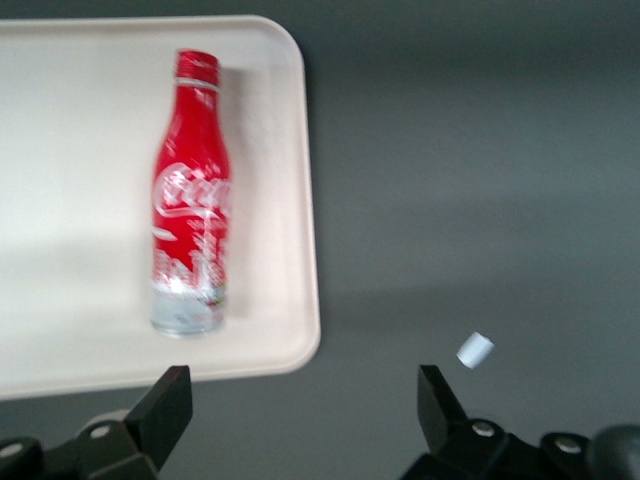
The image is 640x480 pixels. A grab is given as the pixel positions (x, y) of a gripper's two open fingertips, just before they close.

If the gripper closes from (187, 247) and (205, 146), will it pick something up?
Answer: No

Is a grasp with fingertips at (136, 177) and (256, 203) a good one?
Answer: Yes

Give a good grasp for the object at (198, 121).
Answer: [[143, 194], [248, 201]]

